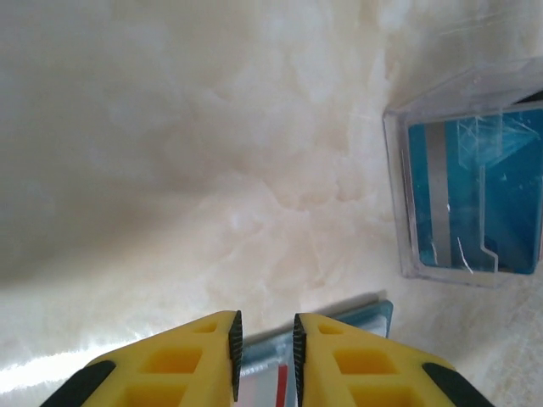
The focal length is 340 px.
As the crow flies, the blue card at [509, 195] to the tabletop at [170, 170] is 15.6 centimetres.
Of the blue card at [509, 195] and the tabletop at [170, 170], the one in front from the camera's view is the tabletop.
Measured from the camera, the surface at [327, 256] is 16.6 centimetres away.
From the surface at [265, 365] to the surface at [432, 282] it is 14.7 centimetres.
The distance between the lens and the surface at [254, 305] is 14.6 centimetres.
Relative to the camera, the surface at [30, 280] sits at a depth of 9.6 centimetres.
